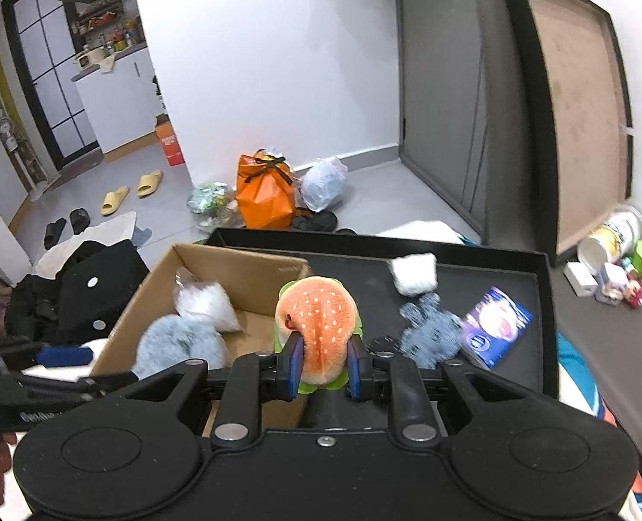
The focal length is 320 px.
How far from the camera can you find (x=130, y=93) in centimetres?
176.4

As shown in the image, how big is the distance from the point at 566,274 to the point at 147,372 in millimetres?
520

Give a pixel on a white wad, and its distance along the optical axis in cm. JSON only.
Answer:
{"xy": [415, 274], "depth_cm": 31.0}

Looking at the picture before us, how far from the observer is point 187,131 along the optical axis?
41.50 inches

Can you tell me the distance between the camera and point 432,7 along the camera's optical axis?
78.9cm

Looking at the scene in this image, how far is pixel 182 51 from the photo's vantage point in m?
0.846

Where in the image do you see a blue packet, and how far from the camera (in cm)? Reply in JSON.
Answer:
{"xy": [496, 328], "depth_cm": 25.8}

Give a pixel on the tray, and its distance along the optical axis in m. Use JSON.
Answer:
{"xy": [490, 259], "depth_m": 0.314}

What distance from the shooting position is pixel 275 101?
109.4 centimetres

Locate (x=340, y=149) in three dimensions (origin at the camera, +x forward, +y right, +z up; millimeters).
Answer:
(1330, 82, 482)

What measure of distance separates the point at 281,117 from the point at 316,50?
0.973 ft

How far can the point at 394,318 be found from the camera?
1.031 ft

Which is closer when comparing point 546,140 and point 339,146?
point 546,140

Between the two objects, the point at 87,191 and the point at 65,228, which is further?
the point at 87,191

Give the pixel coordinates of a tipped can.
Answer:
[610, 242]

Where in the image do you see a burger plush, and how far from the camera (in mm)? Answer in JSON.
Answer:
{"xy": [318, 319], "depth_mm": 137}

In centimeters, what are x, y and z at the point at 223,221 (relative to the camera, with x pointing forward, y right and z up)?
(114.8, -36.3, 14.6)

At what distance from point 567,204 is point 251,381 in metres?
0.511

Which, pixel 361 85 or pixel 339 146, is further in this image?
pixel 339 146

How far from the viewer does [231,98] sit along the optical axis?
1028mm

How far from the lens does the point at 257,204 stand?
1.065m

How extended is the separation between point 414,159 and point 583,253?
42.84 inches
